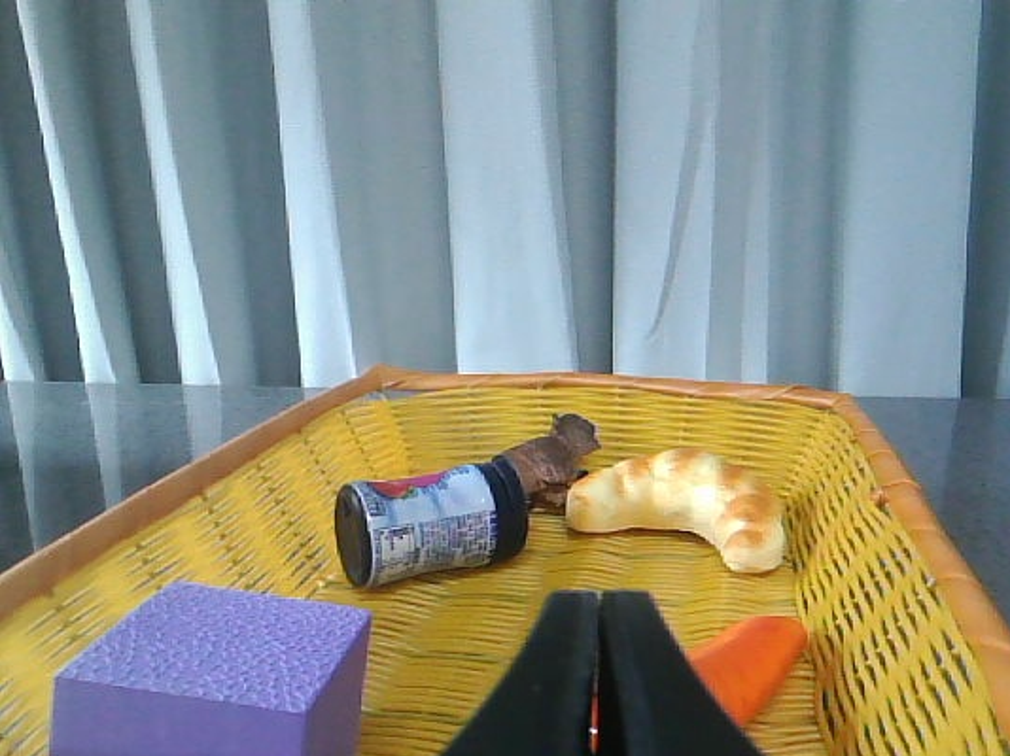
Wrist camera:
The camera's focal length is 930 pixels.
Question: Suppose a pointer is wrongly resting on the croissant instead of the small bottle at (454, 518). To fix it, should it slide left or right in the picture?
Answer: left

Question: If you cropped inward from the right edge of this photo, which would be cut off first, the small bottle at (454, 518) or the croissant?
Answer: the croissant

